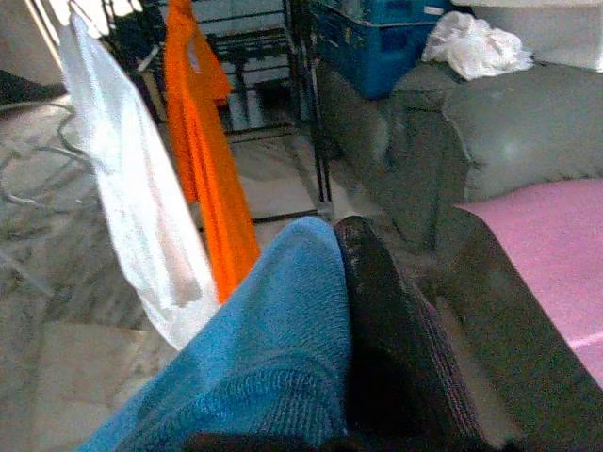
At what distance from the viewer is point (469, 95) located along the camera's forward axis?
70.6 cm

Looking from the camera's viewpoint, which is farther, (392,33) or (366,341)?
(392,33)

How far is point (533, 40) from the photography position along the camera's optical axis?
0.740 m

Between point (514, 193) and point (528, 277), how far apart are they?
0.545ft

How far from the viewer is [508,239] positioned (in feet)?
1.873

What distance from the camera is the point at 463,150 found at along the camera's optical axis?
680 millimetres

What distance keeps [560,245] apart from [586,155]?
22.0cm

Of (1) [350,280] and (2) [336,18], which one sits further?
(2) [336,18]

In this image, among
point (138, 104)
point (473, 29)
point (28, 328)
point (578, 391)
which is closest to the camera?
point (578, 391)

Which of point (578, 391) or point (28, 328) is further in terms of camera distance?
point (28, 328)

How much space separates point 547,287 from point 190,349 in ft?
1.852

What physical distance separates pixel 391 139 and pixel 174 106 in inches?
22.98

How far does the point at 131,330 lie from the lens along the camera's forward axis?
1.036 m

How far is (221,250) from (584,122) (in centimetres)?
65.9

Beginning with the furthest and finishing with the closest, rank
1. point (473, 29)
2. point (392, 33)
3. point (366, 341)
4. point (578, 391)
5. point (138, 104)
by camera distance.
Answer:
point (392, 33)
point (473, 29)
point (138, 104)
point (578, 391)
point (366, 341)

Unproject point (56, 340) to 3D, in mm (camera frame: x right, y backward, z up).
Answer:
(-666, -1035, -319)

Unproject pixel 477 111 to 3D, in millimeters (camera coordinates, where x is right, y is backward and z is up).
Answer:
(315, -679, 199)

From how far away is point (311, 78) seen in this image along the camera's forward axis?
1.149m

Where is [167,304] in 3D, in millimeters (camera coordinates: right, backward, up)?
(-280, -796, -170)

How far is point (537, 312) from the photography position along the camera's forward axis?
0.534 meters

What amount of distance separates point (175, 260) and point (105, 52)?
15.12 inches

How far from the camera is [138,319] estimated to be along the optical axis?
1064 mm

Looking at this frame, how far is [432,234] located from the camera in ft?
3.237
